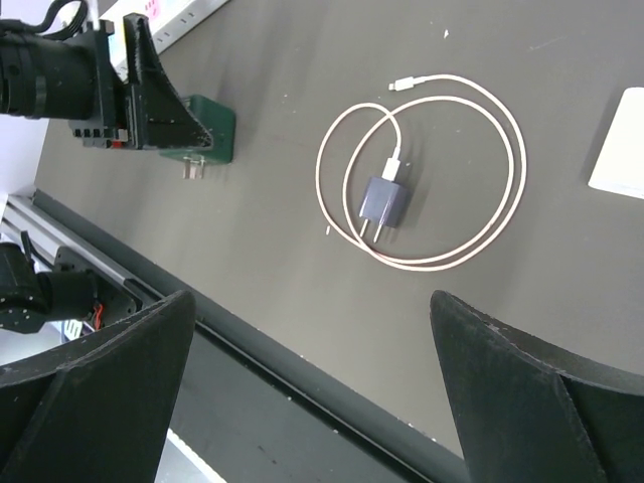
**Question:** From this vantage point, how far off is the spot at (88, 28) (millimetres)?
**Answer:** It's 295 millimetres away.

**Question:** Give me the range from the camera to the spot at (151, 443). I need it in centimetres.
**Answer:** Roughly 11.0 centimetres.

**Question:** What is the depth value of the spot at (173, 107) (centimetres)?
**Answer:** That's 33.7 centimetres.

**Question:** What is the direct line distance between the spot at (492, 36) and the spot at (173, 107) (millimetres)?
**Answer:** Around 262 millimetres.

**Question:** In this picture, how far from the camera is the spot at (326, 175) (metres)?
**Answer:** The spot at (326, 175) sits about 0.360 metres away.

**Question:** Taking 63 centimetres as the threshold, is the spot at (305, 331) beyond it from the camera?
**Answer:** no

